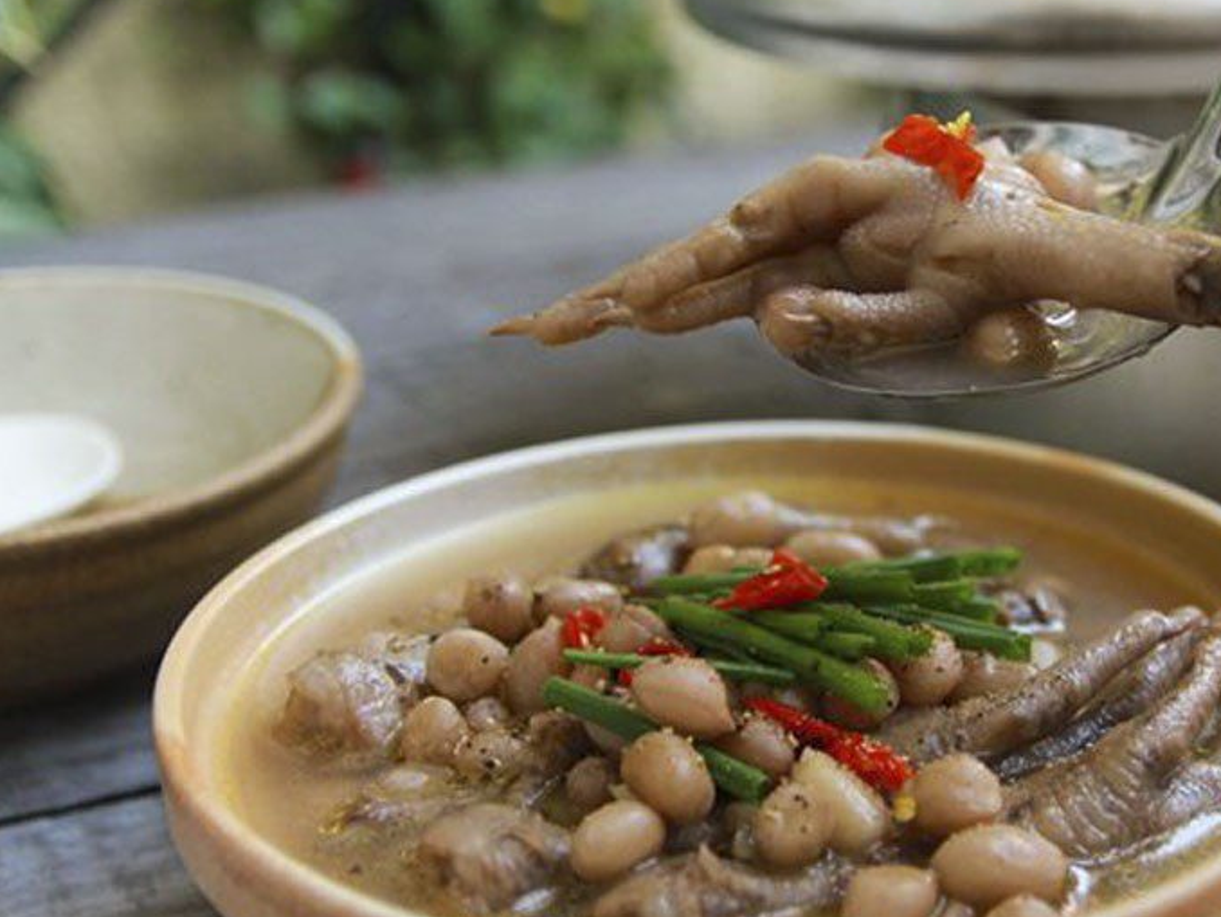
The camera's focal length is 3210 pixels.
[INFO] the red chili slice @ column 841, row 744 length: 2.6 centimetres
